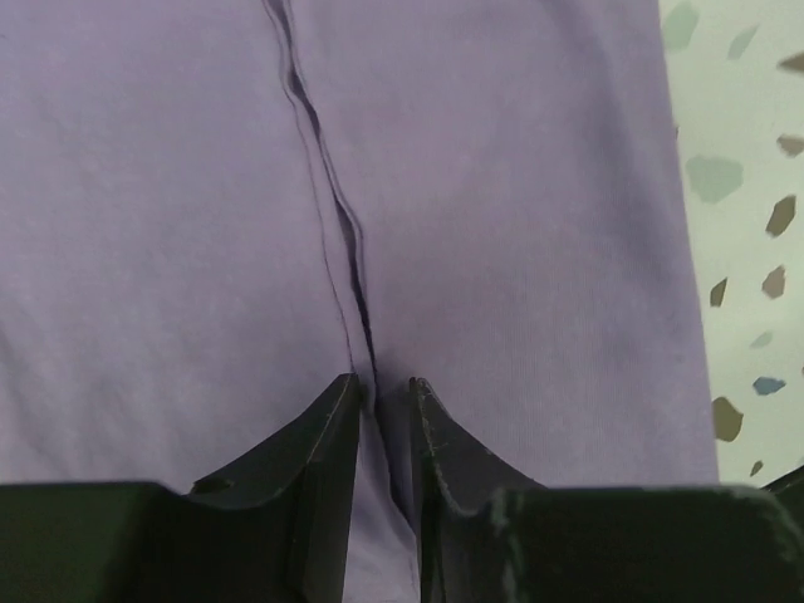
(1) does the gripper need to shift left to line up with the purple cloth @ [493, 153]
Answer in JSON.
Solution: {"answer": false}
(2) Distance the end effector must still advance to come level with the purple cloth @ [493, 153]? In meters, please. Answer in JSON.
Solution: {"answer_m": 0.054}
